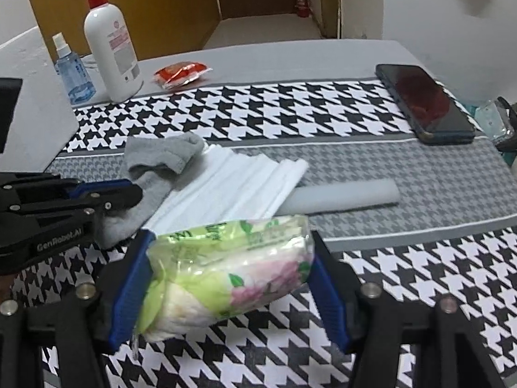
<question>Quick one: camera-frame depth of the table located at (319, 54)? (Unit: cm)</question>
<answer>41.3 centimeters.</answer>
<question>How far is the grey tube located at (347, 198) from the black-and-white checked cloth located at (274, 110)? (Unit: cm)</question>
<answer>14.8 centimeters.</answer>
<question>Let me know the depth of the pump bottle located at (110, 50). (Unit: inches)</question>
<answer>13.8 inches.</answer>
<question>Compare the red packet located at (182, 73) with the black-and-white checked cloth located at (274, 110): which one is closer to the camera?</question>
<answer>The black-and-white checked cloth.</answer>
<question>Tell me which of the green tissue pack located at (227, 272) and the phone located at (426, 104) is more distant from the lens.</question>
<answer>The phone.</answer>
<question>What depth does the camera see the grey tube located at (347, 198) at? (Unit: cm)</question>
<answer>19.6 centimeters.</answer>
